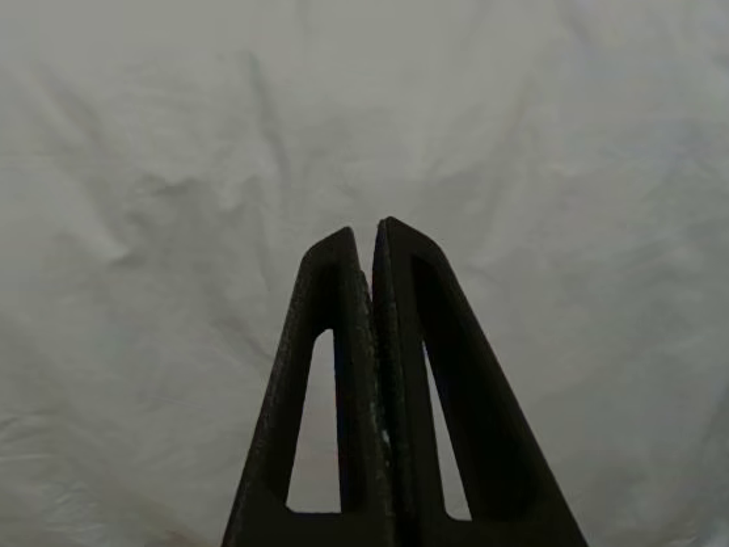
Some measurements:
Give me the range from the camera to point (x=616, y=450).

Roughly 0.504 metres

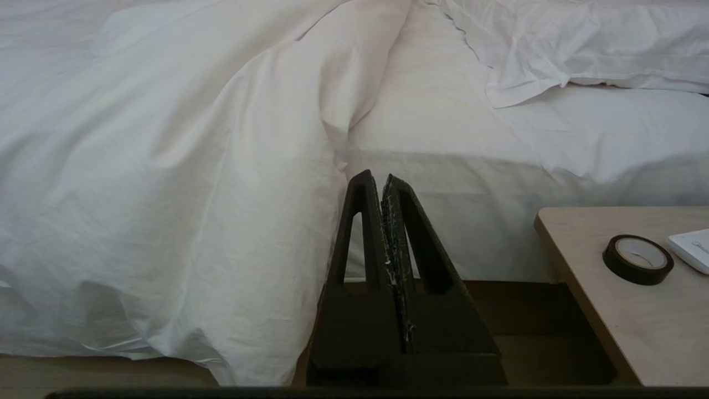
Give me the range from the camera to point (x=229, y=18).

Roughly 0.490 metres

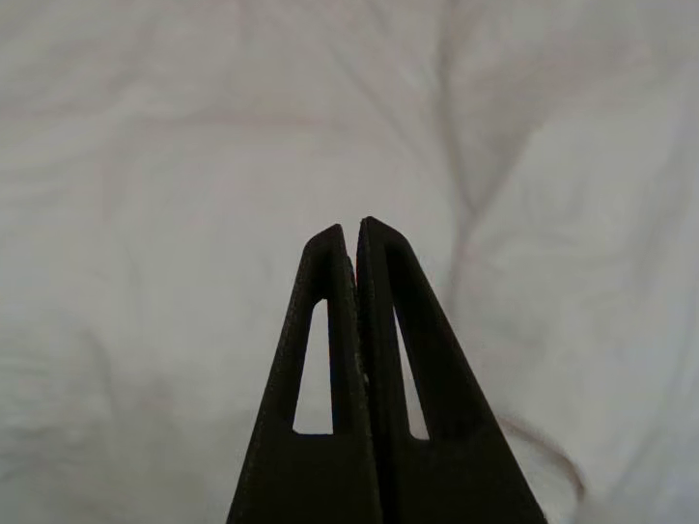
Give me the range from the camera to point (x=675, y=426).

Roughly 0.493 metres

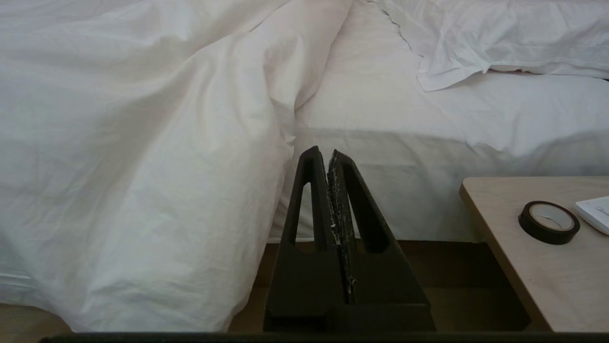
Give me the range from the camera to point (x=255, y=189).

Roughly 0.398 metres

